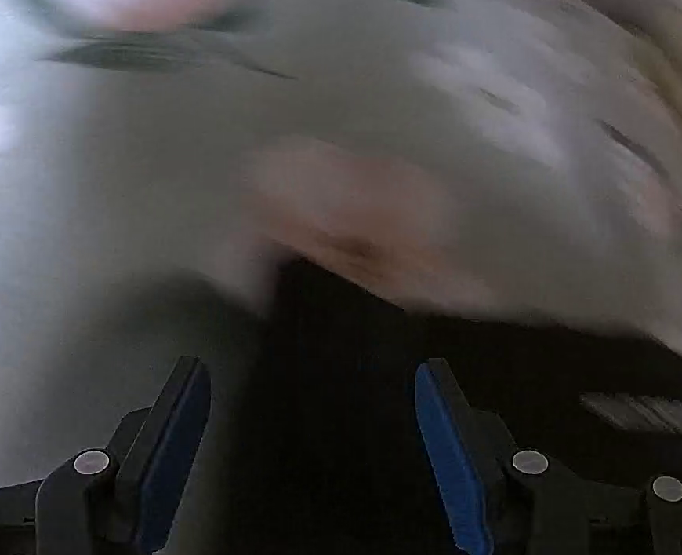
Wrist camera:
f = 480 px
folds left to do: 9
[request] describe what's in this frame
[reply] A motion-blurred view of an open gripper with blue pads over a dark black item on a pale grey-green surface with pinkish, flower-like patches.
[request] Which of pixel <600, 111> and pixel <74, 60> is at the front, depth-wise?
[reply] Pixel <74, 60>.
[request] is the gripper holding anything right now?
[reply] It doesn't look like it, the jaws are open with nothing clearly gripped between them.
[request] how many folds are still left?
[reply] There are 9 folds left to do.
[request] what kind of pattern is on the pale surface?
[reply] It has blurry pinkish blotches and dark green leaf-like marks, like a floral print.
